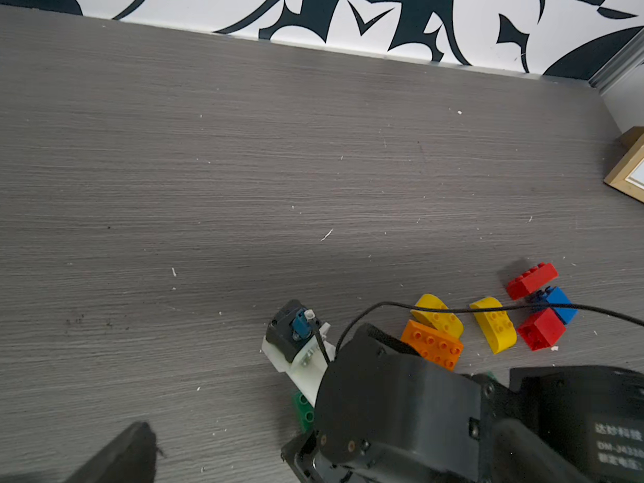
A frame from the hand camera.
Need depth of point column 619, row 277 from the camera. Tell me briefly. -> Estimated at 0.554 metres.
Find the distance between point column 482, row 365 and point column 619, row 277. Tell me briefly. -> I'd say 0.309 metres.
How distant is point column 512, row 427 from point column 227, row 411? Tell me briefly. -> Estimated: 0.305 metres.
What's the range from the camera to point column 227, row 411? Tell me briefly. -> That's 0.343 metres.
